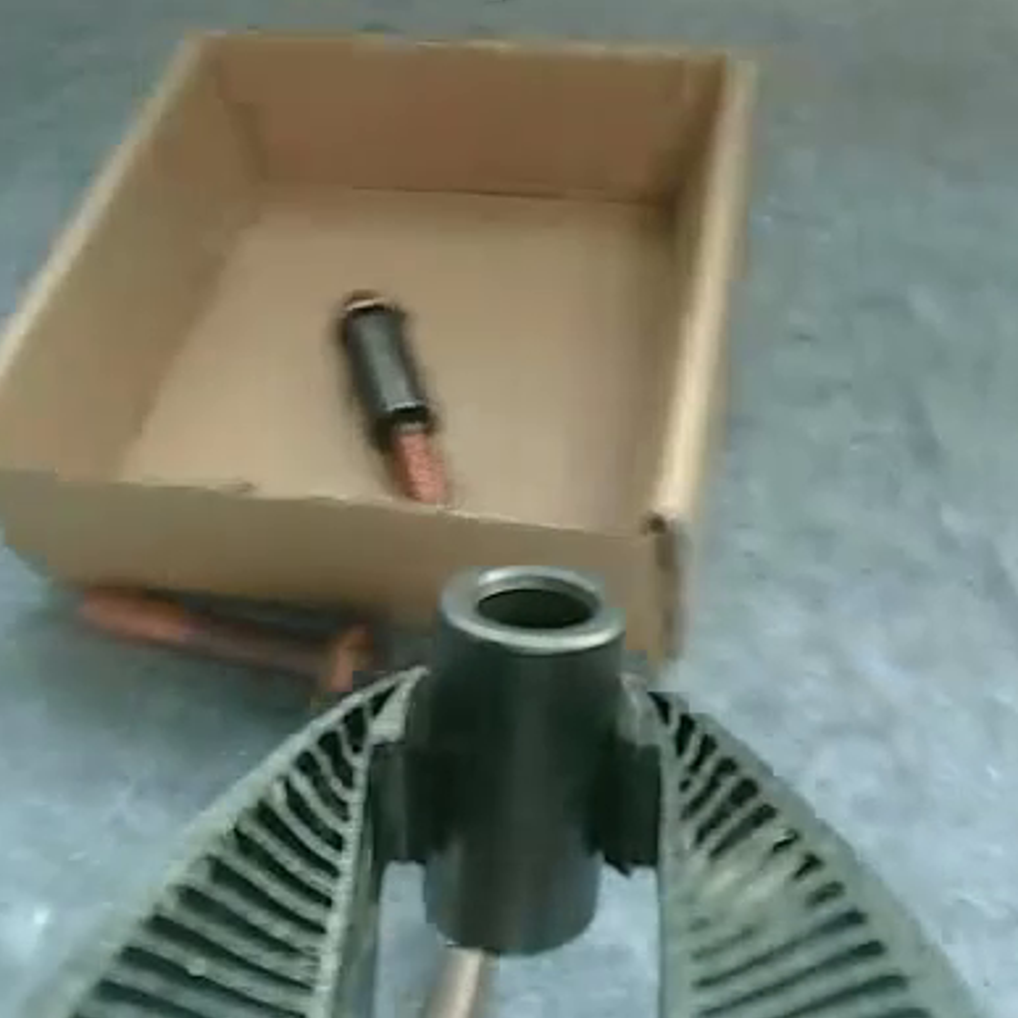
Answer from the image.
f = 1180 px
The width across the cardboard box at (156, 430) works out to 0.156 m.
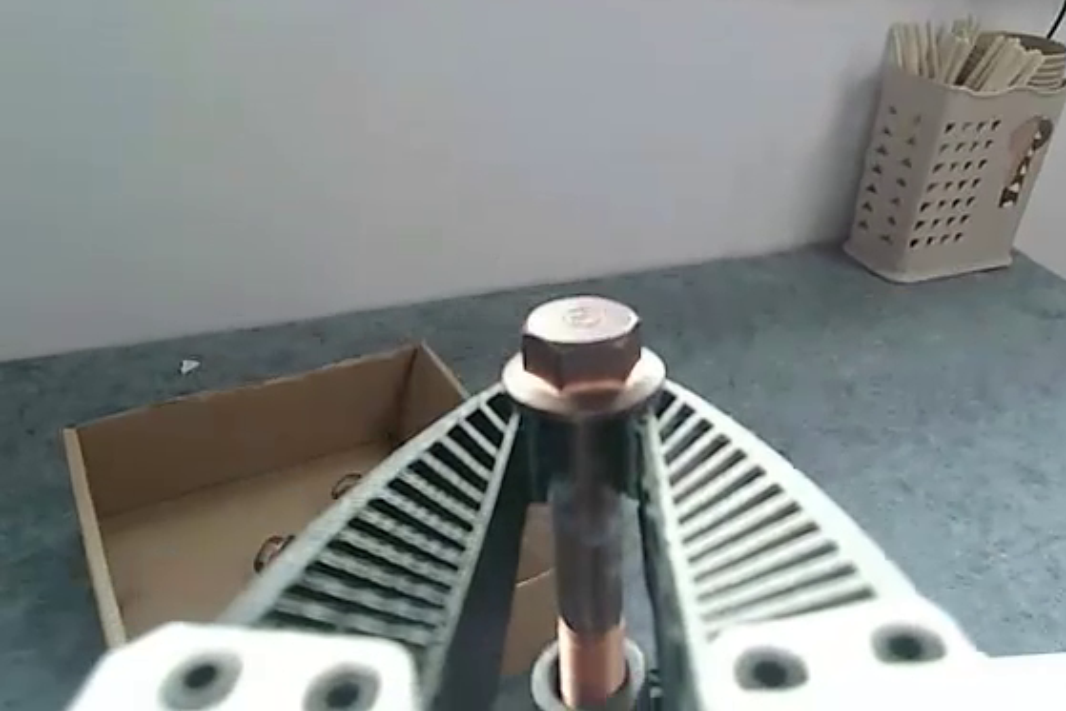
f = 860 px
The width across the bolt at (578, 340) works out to 0.016 m.
